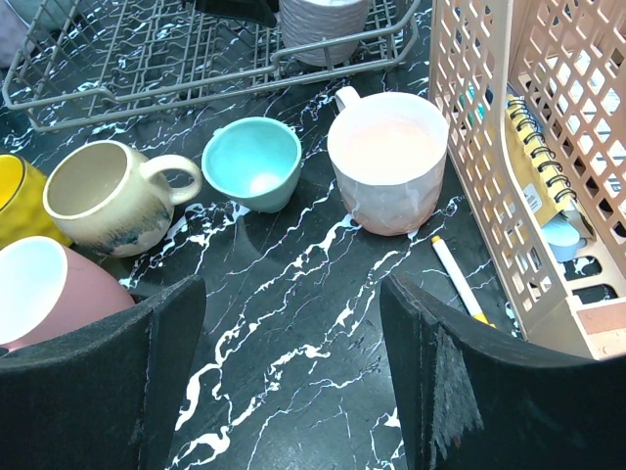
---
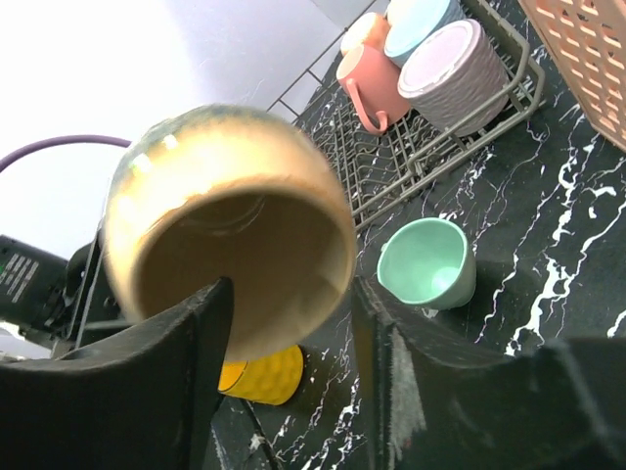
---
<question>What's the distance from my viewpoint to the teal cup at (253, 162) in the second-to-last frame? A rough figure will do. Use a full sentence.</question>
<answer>The teal cup at (253, 162) in the second-to-last frame sits 0.39 m from the camera.</answer>
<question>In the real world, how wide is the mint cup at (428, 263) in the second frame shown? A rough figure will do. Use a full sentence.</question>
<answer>Width-wise, the mint cup at (428, 263) in the second frame shown comes in at 0.09 m.</answer>
